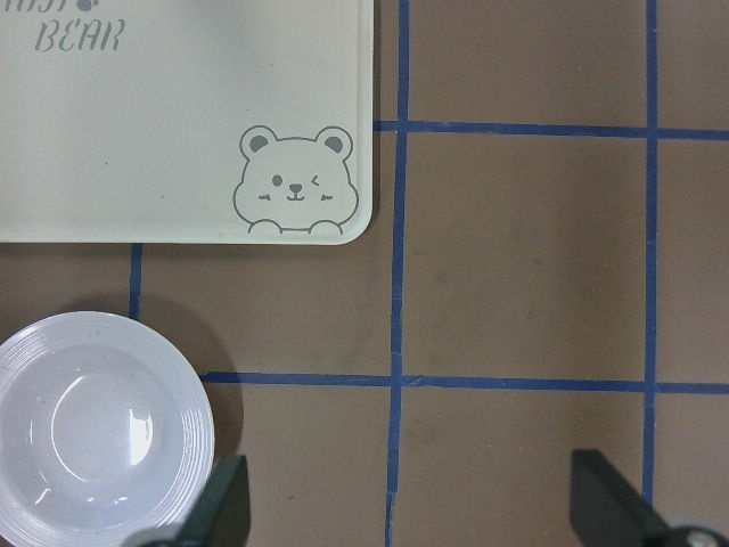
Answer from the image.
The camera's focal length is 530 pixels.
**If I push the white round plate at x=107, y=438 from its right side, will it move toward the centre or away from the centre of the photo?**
away from the centre

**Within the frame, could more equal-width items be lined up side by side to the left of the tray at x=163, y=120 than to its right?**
no

